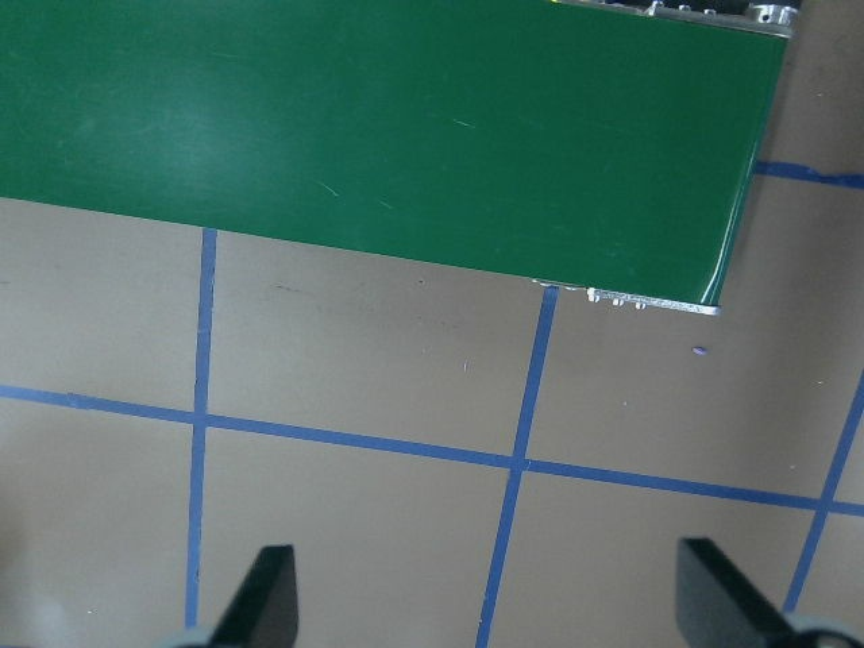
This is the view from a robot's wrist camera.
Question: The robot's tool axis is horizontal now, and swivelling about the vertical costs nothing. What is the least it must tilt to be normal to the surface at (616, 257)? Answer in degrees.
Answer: 87

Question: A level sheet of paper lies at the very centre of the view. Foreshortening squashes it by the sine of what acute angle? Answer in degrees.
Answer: 75

